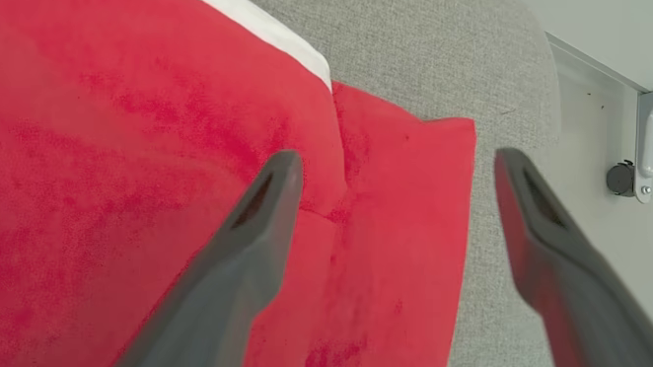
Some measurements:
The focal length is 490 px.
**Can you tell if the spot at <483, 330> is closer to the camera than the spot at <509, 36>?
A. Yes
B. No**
A.

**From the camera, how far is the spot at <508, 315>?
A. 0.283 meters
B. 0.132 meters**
A.

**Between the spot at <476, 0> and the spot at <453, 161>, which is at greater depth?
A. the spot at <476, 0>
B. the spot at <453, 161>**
A.

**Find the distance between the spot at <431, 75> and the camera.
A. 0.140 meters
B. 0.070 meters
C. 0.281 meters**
C.

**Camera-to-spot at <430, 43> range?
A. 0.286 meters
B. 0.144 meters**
A.

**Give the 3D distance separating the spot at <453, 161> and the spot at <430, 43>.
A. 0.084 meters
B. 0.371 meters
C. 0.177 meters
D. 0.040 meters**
A.

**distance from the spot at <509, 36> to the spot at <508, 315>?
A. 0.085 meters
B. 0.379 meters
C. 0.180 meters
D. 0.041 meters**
C.

